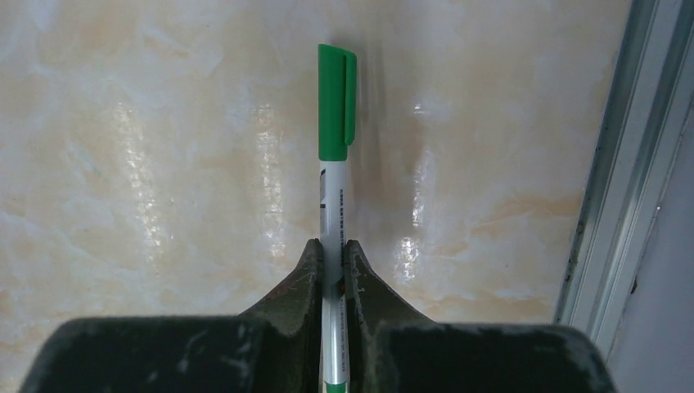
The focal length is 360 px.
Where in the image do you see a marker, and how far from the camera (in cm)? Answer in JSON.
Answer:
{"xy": [336, 106], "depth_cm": 12.5}

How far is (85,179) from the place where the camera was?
16.1cm

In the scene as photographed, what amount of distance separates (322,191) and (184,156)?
0.068 meters

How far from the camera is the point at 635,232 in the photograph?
0.490 feet

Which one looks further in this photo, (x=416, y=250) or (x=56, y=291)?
(x=56, y=291)

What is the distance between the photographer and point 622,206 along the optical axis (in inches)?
5.78

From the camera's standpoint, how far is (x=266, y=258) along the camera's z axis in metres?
0.168

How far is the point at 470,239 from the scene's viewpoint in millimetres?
157

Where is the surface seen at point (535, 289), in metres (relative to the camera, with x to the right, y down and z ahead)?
(0.087, 0.042, 0.163)

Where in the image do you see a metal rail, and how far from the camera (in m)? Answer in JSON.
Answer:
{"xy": [630, 164], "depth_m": 0.141}

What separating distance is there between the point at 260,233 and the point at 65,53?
109 millimetres

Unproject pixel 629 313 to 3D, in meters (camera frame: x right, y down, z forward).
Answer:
(0.131, 0.053, 0.162)

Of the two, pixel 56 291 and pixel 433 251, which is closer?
pixel 433 251

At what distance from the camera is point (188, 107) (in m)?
0.147

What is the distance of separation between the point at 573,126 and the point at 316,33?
0.348 feet

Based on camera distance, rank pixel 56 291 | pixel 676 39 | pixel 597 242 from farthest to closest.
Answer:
1. pixel 56 291
2. pixel 597 242
3. pixel 676 39

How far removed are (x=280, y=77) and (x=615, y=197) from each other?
5.76 inches

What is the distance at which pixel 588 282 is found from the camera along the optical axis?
0.160 meters

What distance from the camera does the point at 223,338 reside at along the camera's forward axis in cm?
3.2
